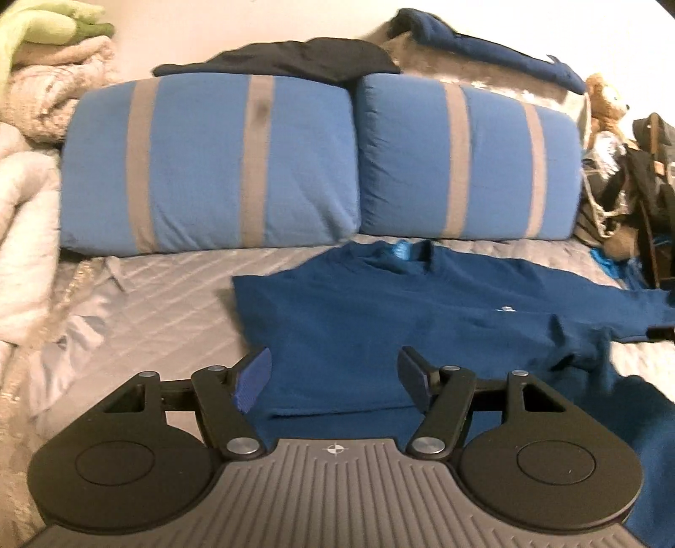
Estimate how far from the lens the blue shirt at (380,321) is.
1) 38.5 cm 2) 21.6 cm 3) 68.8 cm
1)
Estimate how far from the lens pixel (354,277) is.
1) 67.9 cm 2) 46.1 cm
2)
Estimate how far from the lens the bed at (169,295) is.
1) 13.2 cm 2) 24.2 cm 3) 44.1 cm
3)
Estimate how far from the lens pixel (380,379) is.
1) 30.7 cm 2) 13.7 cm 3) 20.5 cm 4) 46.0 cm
1)
